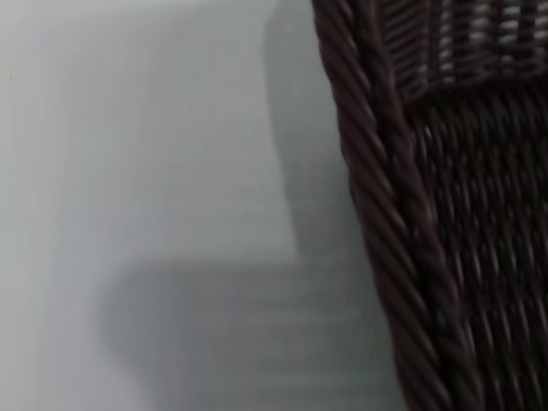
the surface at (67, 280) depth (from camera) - 13.2 in
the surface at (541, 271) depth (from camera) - 13.3 in
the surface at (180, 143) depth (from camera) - 14.4 in
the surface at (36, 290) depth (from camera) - 13.1 in
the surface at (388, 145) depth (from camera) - 9.6 in
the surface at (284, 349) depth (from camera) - 12.8 in
